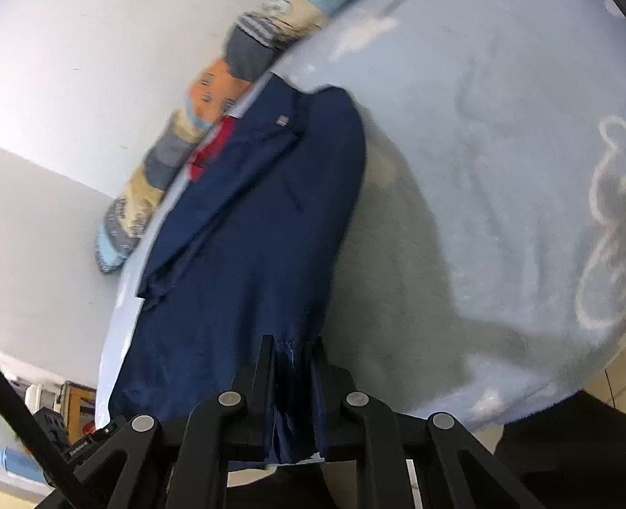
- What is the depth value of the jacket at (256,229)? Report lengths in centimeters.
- It's roughly 27.3 centimeters from the lens.
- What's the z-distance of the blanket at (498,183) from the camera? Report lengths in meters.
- I'd estimate 0.127 meters.
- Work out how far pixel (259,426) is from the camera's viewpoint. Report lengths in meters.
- The camera is 0.067 meters from pixel (259,426).
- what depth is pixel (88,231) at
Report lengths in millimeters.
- Its depth is about 1156 millimeters.
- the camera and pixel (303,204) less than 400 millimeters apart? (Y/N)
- Y.
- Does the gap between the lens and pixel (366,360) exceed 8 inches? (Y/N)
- N.
